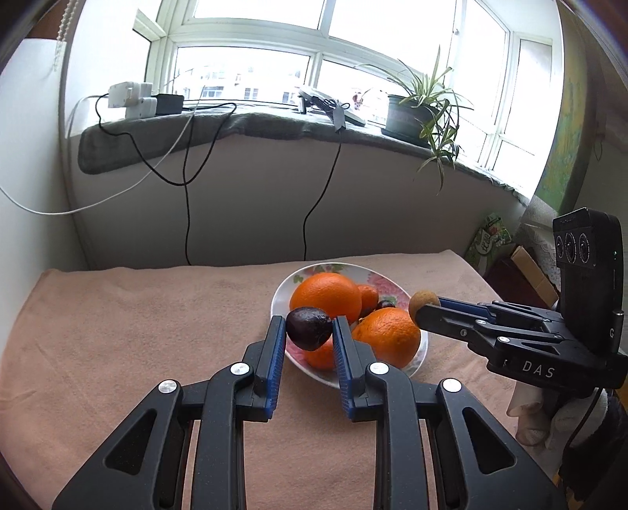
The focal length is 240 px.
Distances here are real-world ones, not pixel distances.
Prompt: Distance from point [137, 231] to point [403, 375]? Tell me briefly.
Response: Looks like 47.7cm.

Prompt: How far off is point [170, 220] from whoever took this picture? Tell me briefly.
Response: Around 38.2cm.

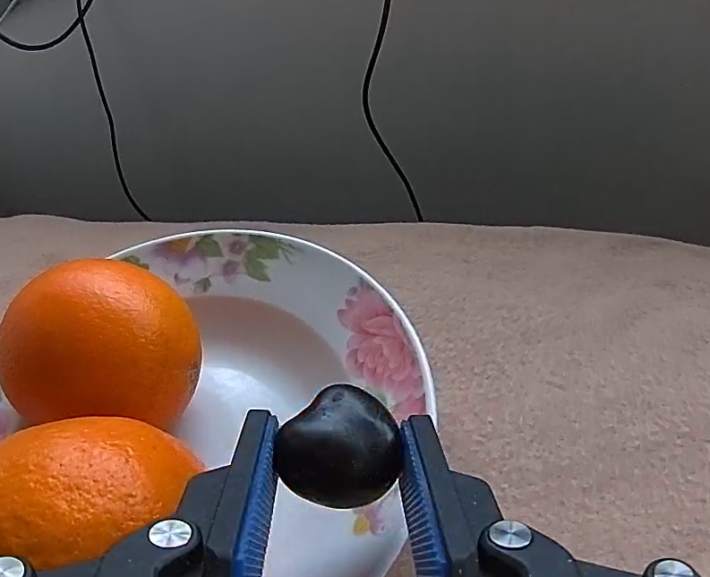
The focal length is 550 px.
Prompt: Distance from point [158, 505] to point [45, 275]? Tell me briefly.
Response: Looks like 10.0cm.

Prompt: How far off is point [483, 362] from whoever took this picture? Tell me briefly.
Response: Around 20.3cm.

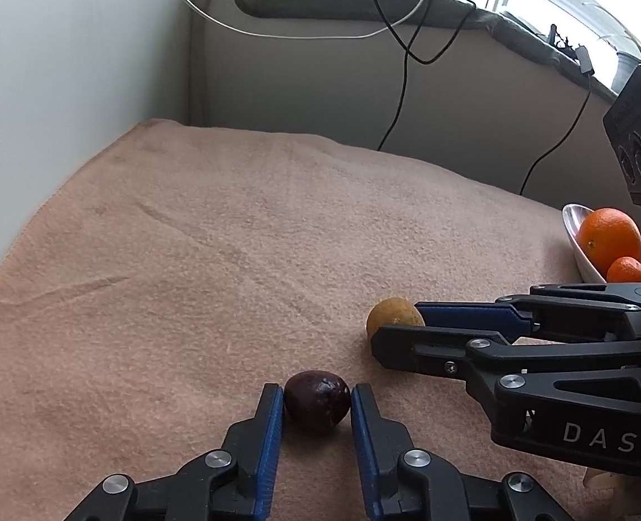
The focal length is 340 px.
Prompt: Distance from point [102, 424] to point [451, 96]? Tell me briefly.
Response: Looks like 47.6cm.

Prompt: How far off is point [102, 424] from whoever took this picture? Tell me briefly.
Response: Around 9.7cm.

